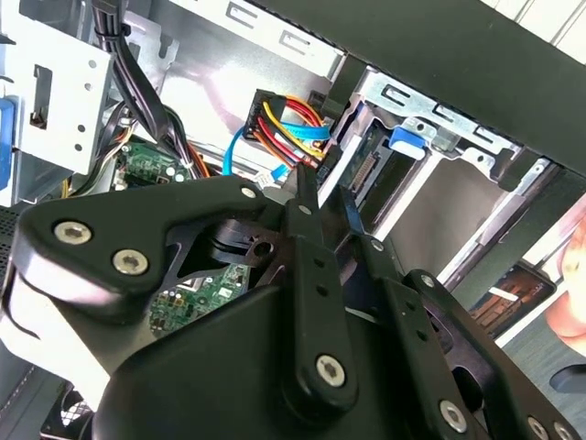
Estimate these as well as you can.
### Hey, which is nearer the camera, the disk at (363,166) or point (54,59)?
Point (54,59), I think.

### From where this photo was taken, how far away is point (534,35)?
It's roughly 14 centimeters from the lens.

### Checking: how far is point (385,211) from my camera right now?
20 centimeters from the camera.

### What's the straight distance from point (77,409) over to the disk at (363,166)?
My estimate is 35 centimeters.

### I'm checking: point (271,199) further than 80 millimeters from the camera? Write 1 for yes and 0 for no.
1

